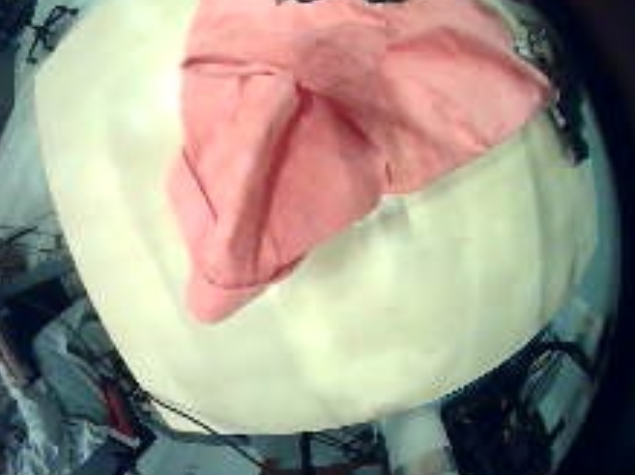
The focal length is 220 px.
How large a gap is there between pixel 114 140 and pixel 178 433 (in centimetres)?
221.8

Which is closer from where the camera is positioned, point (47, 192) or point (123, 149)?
point (123, 149)

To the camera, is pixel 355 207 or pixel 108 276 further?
pixel 108 276

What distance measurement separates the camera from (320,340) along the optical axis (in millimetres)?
232

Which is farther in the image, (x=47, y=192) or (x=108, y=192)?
(x=47, y=192)

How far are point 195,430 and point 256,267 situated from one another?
1.244ft

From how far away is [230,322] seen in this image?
219 mm

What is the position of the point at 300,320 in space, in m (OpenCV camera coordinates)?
(-0.015, 0.088, 0.225)

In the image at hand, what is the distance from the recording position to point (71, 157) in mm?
156

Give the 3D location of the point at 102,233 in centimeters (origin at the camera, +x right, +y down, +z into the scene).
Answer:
(-26.3, -1.1, 18.2)

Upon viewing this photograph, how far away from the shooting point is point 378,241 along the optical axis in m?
0.22

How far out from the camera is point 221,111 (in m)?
0.17

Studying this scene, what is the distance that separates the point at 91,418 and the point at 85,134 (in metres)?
1.10

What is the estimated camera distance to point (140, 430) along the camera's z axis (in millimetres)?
585

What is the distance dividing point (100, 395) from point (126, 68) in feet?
3.83

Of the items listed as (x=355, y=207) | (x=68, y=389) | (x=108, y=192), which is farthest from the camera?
(x=68, y=389)

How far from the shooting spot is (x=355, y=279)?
0.730 ft

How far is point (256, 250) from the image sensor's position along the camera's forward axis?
5.24 inches

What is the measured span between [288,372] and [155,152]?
0.30m

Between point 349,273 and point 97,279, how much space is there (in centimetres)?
33.2

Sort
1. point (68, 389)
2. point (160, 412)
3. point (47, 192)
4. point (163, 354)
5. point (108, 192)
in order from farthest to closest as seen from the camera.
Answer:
point (47, 192) → point (68, 389) → point (160, 412) → point (163, 354) → point (108, 192)

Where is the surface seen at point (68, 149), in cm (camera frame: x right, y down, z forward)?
(-32.3, -14.0, 15.3)

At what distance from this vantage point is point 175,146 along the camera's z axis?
0.587ft
